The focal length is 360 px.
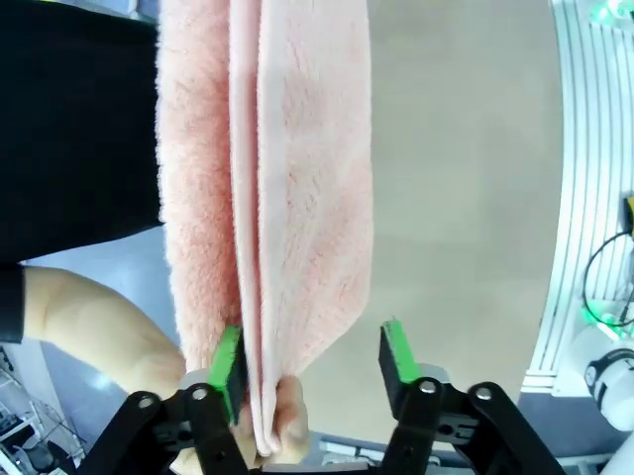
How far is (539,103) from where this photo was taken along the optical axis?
455 millimetres

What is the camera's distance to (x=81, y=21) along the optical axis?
35.3 centimetres

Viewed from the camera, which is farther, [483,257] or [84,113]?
[483,257]

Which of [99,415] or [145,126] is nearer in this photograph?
[145,126]

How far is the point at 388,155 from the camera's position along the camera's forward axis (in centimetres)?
54.6

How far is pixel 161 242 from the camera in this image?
181.5 centimetres

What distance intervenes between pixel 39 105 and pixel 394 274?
58.1cm

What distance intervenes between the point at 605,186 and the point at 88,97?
915 millimetres

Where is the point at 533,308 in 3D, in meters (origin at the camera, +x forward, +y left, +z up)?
(0.520, -0.364, -0.109)

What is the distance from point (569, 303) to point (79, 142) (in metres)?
0.921

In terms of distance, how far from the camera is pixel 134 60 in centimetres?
44.3

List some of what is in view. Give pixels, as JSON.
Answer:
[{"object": "towel", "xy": [288, 178]}]

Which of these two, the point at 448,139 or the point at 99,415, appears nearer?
the point at 448,139

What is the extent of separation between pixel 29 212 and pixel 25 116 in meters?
0.125

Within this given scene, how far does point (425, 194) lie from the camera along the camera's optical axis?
1.777 ft

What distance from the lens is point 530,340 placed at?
53.1 cm

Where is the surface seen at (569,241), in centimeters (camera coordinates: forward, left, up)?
(60.3, -51.2, 0.3)

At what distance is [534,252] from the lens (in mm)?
505
